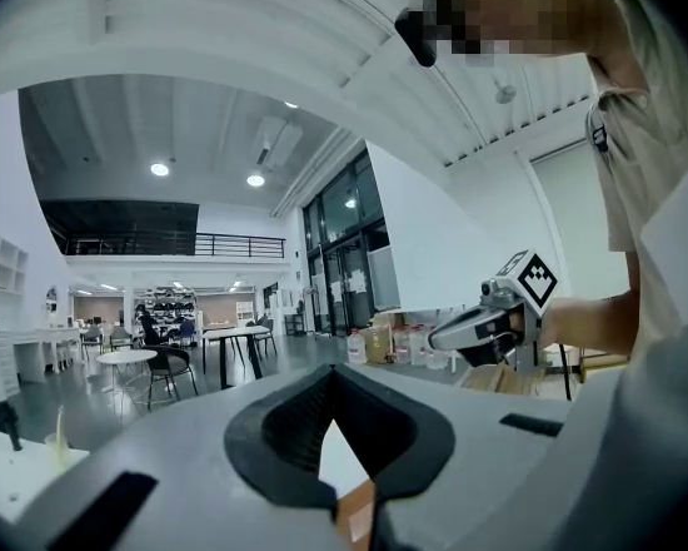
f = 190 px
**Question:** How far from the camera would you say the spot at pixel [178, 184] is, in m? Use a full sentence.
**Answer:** The spot at pixel [178, 184] is at a depth of 4.75m.

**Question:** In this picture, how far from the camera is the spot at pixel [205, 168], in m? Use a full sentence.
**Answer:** The camera is separated from the spot at pixel [205, 168] by 5.08m.

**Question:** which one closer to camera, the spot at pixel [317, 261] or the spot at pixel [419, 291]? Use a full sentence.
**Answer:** Looking at the spot at pixel [317, 261] and the spot at pixel [419, 291], the camera sits closer to the spot at pixel [419, 291].

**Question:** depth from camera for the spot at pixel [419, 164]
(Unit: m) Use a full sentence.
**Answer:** The range from the camera to the spot at pixel [419, 164] is 2.01m.

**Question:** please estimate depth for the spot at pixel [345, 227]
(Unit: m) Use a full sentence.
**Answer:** In camera coordinates, the spot at pixel [345, 227] has a depth of 5.08m.

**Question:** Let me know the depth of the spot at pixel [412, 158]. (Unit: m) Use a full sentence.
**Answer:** The spot at pixel [412, 158] appears at a camera distance of 1.89m.

